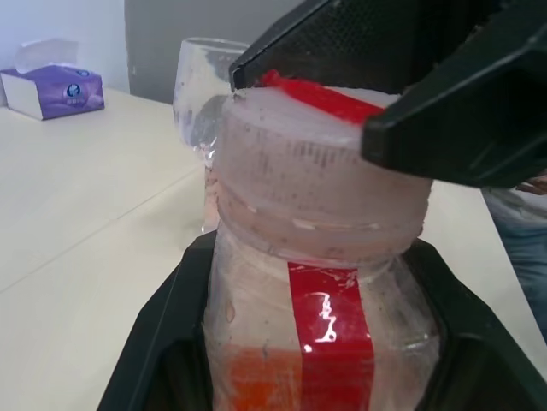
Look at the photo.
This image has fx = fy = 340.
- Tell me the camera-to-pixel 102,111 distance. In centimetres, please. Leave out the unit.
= 60
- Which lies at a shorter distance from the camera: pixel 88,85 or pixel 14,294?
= pixel 14,294
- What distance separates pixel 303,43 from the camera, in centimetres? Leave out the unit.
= 7
